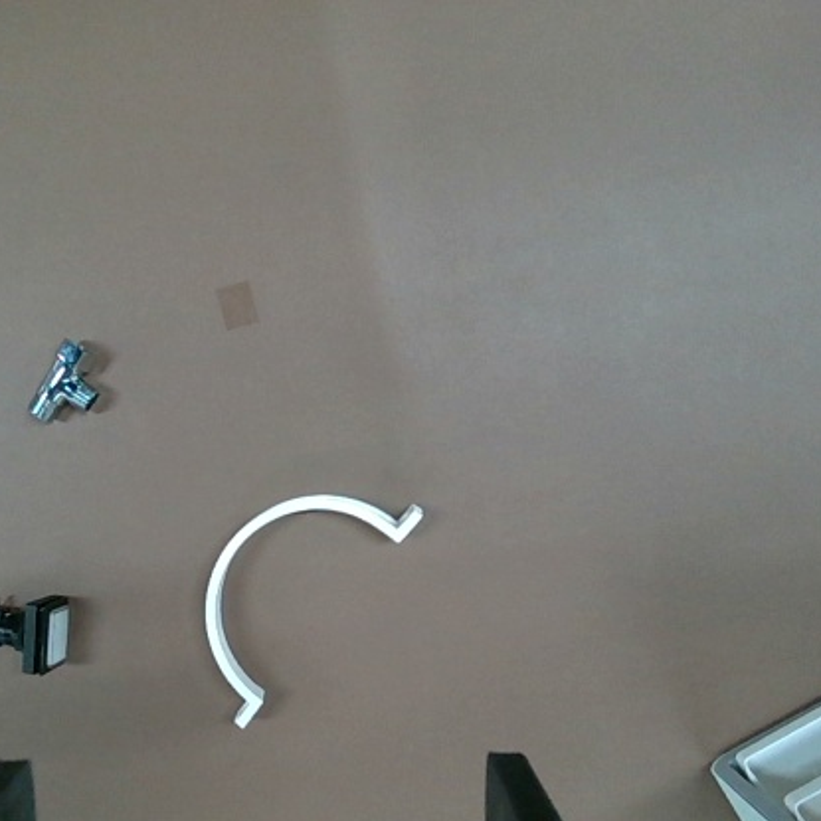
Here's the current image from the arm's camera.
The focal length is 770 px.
What's the gripper-frame vertical offset between the gripper's line and the white curved clip in millimeters? Format: JSON Count down as positive. -> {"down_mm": -16}
If you want to line up with the white curved clip, is it a left or a right move? Format: JSON -> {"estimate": "right"}
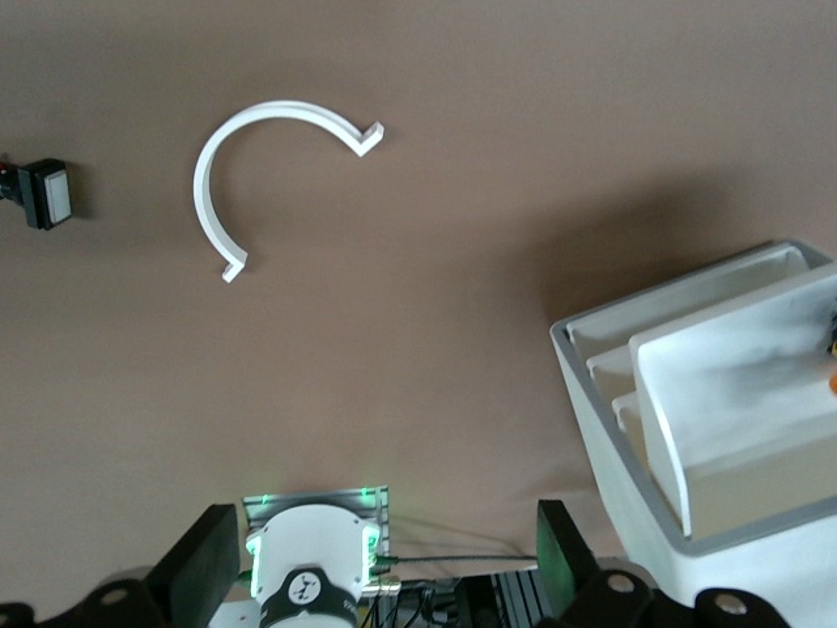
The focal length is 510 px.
What's the gripper-frame vertical offset between the gripper's line and the white curved clip in millimeters? Format: JSON Count down as positive. -> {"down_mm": -183}
If you want to line up with the white curved clip, is it a left or a right move? Format: JSON -> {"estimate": "left"}
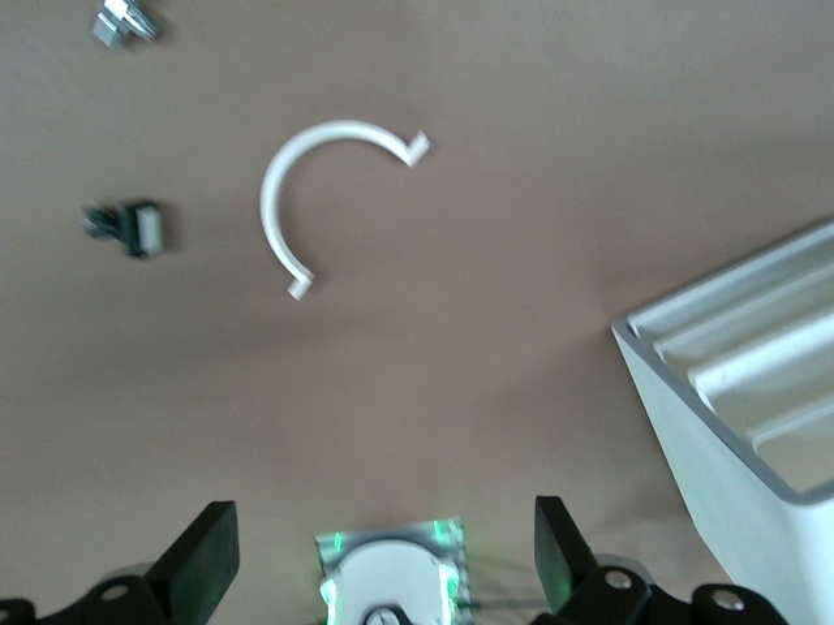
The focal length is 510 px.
What's the gripper-frame vertical offset between the gripper's line and the white curved clip in millimeters? Format: JSON Positive means down. -> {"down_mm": -204}
If you want to line up with the white curved clip, is it a left or a right move? Format: JSON -> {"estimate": "left"}
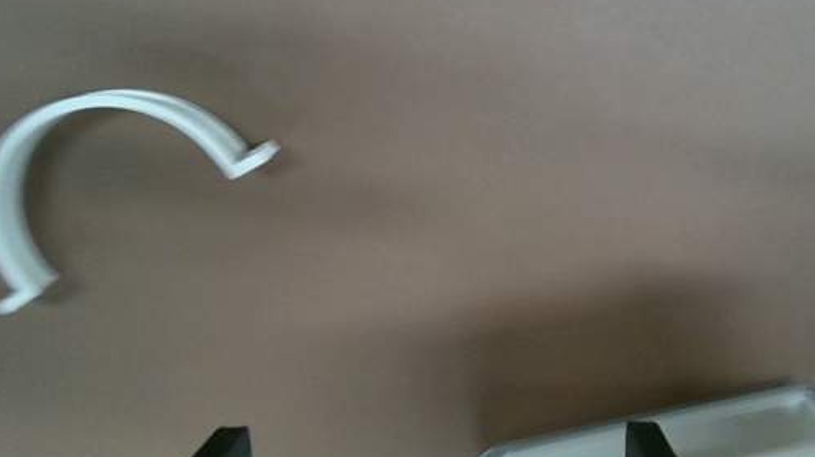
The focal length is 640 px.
What's the gripper-frame vertical offset between the gripper's line and the white curved clip at pixel 10,247 in millimeters? Format: JSON Count down as positive. -> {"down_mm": -13}
If you want to line up with the white curved clip at pixel 10,247, is it a left or a right move? Format: JSON -> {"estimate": "left"}
